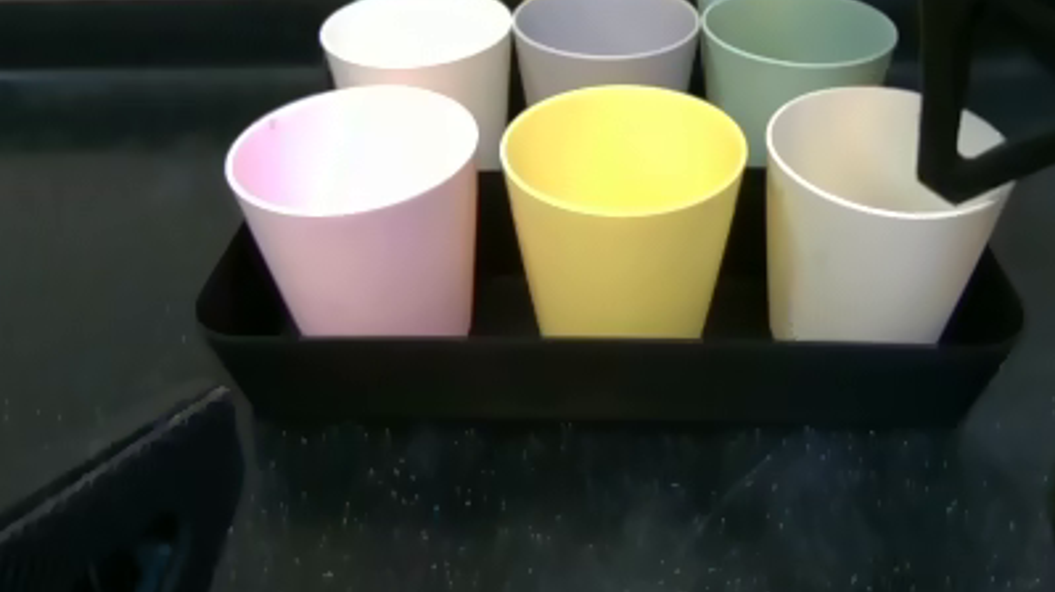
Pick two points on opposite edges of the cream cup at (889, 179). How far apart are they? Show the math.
True size ≈ 8.3 cm
Edges: (889, 88), (889, 342)
Size in the image = 342 - 88 = 254 px
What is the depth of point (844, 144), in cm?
28.5
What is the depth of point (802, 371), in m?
0.267
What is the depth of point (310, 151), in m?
0.278
